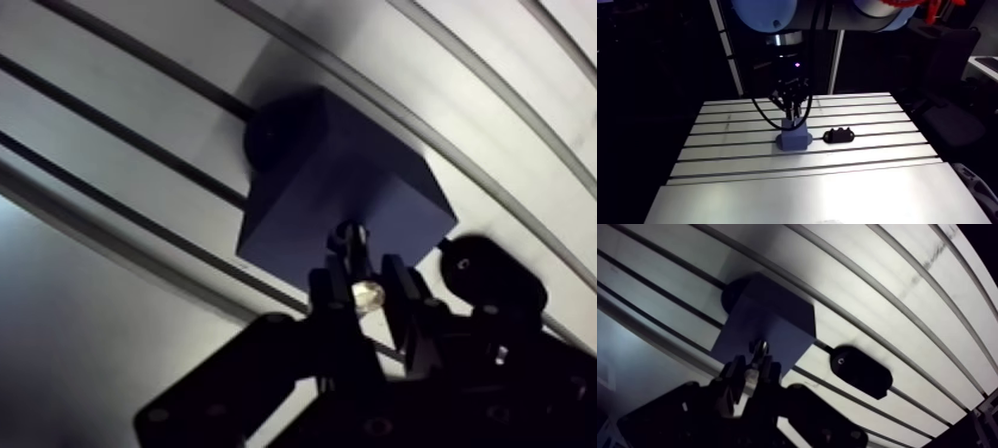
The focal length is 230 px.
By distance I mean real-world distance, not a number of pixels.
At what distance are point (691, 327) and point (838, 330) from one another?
0.187m

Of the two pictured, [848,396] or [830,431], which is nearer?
[830,431]

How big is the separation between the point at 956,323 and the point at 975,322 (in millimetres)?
37

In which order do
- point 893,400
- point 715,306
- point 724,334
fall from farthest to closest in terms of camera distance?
point 893,400
point 715,306
point 724,334

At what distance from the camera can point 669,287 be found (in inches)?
9.73

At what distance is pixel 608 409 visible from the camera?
396 millimetres

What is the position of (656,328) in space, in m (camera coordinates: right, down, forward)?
(-0.199, -0.019, 0.282)

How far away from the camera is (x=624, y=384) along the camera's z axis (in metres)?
0.337

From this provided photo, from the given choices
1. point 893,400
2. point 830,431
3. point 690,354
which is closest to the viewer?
point 830,431

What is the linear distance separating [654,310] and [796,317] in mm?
201

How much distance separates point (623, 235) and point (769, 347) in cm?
24.0

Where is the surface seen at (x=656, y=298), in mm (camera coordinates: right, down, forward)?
(-181, -58, 255)

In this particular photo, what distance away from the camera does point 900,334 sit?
0.269 metres

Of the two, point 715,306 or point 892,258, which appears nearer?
point 892,258

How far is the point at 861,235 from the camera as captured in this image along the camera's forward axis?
0.684 feet

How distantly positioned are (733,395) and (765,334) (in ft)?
0.233

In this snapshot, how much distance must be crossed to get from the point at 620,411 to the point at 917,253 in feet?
2.030

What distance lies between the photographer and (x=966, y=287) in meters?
0.225

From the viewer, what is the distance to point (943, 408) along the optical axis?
0.346 metres

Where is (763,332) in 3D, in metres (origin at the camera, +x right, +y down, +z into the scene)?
(-0.027, -0.008, 0.196)

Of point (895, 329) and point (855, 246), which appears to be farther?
point (895, 329)

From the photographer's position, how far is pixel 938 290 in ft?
0.782

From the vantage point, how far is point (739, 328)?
194mm
